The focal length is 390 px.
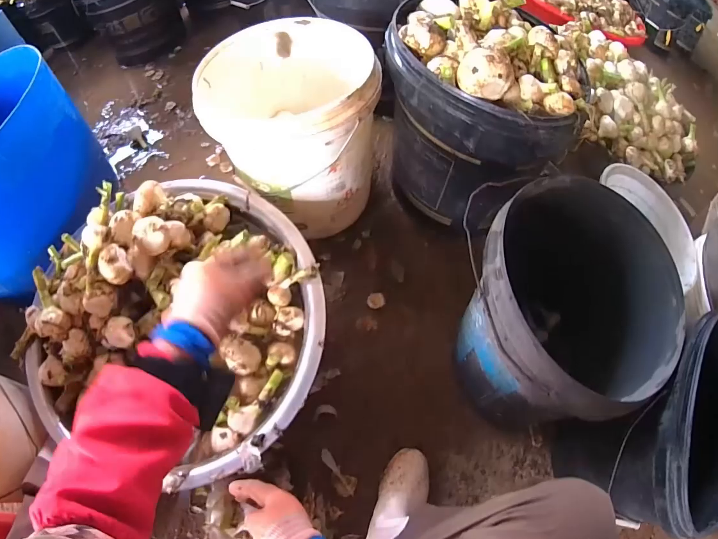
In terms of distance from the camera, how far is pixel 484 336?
0.526 m

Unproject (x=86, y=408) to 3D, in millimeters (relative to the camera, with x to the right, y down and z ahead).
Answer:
(-218, 120, 254)

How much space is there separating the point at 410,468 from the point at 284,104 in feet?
2.364

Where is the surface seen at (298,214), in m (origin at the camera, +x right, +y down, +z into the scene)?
(-0.114, -0.105, 0.748)

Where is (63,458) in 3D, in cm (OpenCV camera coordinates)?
(-22.4, 15.9, 22.2)

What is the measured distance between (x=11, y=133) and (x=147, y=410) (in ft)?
1.964

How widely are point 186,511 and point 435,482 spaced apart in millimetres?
470

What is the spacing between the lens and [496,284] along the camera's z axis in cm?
44.7

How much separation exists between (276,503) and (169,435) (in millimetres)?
195

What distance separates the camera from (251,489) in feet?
1.376

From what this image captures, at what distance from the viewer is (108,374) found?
27.9cm

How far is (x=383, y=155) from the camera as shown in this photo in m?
0.952

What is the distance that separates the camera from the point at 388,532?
0.490 m

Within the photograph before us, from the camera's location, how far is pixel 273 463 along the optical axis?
614mm

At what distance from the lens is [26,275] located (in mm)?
576

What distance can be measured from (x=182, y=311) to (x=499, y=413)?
0.587m

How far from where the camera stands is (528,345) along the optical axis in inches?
15.66
